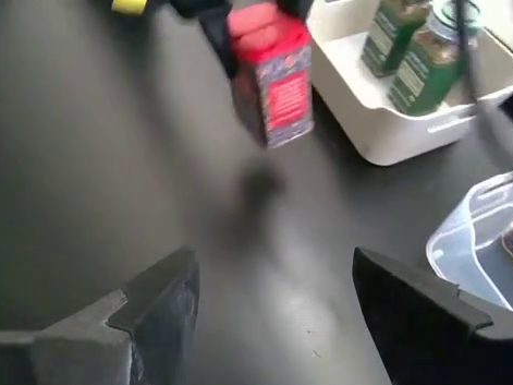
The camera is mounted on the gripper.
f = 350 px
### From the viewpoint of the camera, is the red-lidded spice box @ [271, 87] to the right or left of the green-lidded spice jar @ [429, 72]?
left

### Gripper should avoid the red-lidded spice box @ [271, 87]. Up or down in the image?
down

